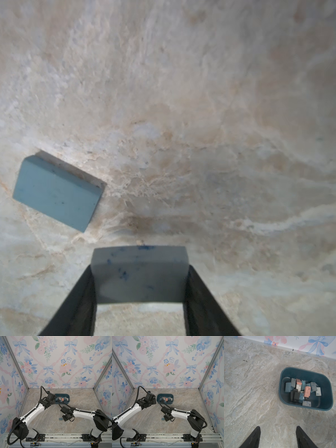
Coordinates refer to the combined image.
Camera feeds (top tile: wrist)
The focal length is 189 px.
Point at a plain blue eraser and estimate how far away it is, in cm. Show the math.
Location: (58, 192)
Endpoints: (18, 174), (94, 211)
Apparent span = √((94 - 18)² + (211 - 174)²) = 85 px
Actual span ≈ 4.3 cm
Distance from the camera = focal length · actual span / apparent span = 189 · 4.3 / 85 = 9.6 cm
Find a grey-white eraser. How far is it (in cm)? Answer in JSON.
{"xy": [138, 262], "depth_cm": 8.1}
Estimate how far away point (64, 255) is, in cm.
12.4
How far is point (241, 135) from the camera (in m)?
0.096
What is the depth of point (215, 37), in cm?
8.6
